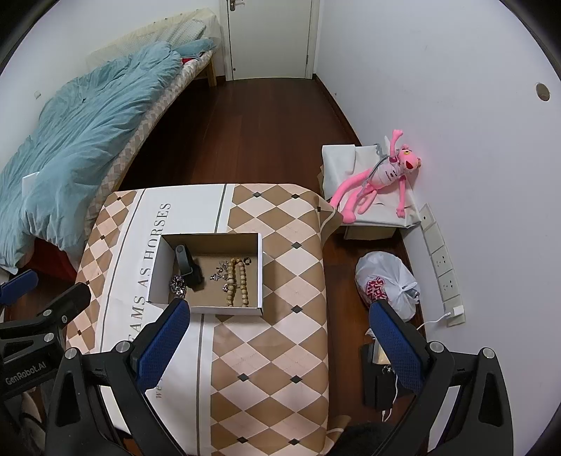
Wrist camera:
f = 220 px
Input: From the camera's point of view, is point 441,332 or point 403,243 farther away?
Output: point 403,243
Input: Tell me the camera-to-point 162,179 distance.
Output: roughly 1079mm
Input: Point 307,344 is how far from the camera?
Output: roughly 318mm
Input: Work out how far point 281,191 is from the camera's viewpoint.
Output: roughly 470mm
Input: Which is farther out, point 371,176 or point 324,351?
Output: point 371,176
